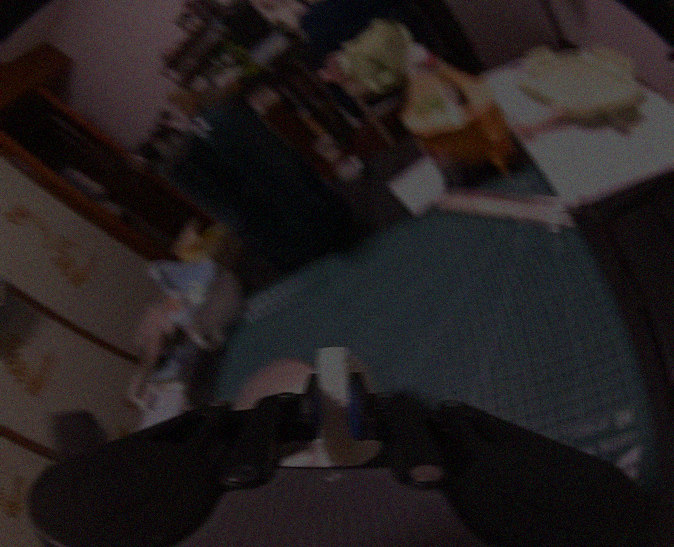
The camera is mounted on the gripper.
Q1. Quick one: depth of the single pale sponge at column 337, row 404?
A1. 0.122 m.

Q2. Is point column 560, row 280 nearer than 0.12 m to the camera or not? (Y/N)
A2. N.

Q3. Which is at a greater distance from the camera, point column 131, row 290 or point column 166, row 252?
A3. Point column 166, row 252.

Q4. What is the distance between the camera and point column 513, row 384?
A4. 0.182 m.

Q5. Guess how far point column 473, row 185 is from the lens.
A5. 0.283 m.

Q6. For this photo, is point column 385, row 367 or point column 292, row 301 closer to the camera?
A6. Point column 385, row 367.

